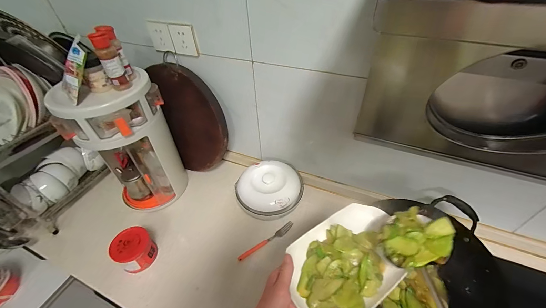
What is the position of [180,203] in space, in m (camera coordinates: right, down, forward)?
(-0.320, 0.173, 0.843)

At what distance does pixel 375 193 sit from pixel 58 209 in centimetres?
104.0

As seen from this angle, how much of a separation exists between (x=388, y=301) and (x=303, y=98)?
54.8 centimetres

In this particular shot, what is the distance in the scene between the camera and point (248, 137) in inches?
34.84

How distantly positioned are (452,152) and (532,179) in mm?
218

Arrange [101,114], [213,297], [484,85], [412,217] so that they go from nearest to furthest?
[412,217] → [484,85] → [101,114] → [213,297]

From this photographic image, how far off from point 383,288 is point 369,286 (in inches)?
1.13

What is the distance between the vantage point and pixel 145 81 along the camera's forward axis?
0.650 metres

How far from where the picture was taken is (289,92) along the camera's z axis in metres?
0.723

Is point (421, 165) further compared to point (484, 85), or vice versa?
point (421, 165)

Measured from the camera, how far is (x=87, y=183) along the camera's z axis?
0.850m

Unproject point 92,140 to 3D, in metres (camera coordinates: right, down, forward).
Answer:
(-0.457, -0.034, 0.614)

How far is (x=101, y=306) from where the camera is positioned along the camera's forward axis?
924 millimetres

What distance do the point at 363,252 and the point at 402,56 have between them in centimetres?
66.2

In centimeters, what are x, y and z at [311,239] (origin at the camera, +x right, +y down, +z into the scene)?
(7.9, 17.4, 49.7)

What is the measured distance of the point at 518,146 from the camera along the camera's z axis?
458 mm

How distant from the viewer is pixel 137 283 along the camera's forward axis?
0.665 meters

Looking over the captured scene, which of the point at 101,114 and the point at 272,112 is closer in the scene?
the point at 101,114

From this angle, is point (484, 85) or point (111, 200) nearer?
point (484, 85)

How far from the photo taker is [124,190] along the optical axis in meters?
0.855

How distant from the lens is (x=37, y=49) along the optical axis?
2.179ft

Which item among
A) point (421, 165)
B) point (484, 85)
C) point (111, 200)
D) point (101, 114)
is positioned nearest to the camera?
point (484, 85)

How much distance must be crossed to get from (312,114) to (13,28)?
89.8 cm
